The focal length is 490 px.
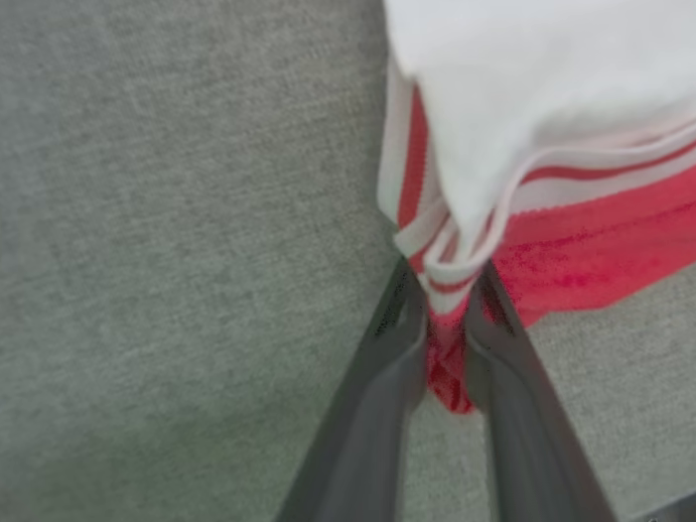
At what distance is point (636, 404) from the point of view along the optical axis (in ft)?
0.357

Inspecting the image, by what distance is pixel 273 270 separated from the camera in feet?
0.317

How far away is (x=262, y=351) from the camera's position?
0.101 metres

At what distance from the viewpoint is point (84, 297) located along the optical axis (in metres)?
0.097

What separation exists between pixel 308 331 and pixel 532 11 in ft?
0.250

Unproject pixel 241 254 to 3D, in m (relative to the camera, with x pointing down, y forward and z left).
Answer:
(-0.002, 0.096, 0.019)

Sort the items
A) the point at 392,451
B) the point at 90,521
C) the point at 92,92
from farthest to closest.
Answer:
the point at 90,521 > the point at 92,92 > the point at 392,451

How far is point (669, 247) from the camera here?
0.099 metres

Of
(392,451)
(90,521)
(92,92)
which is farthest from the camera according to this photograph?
(90,521)

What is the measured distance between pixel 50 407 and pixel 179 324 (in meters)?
0.030

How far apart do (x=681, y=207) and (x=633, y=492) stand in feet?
0.242

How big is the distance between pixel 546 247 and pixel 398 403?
50 mm

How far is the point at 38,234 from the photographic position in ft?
0.310

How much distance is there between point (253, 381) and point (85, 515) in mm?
44

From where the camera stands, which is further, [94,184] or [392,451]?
[94,184]

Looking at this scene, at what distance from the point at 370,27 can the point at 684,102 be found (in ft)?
0.207

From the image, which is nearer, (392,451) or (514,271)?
(392,451)

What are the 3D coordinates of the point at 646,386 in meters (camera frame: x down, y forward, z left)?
(0.030, 0.108, -0.071)

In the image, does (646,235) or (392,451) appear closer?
(392,451)

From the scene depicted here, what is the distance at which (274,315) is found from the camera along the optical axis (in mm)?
99

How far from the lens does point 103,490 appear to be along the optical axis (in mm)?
107

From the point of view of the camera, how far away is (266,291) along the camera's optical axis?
0.098 metres

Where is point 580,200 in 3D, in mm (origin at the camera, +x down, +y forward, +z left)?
(-12, 92, -47)
